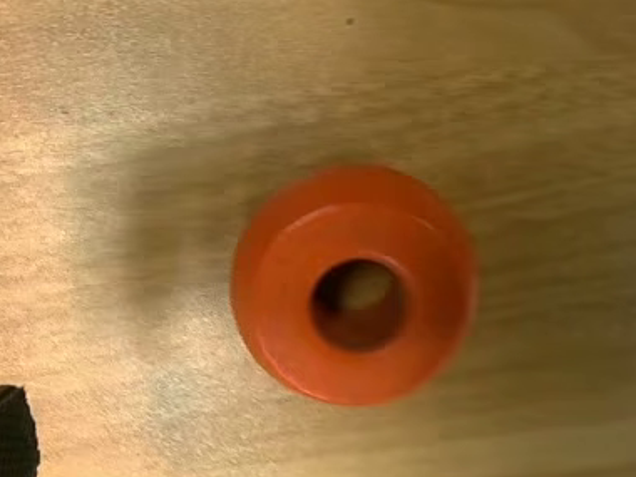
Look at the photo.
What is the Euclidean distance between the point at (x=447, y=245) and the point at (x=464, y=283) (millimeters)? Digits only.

7

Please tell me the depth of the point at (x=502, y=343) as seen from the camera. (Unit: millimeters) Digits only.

134

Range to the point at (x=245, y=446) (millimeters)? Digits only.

140

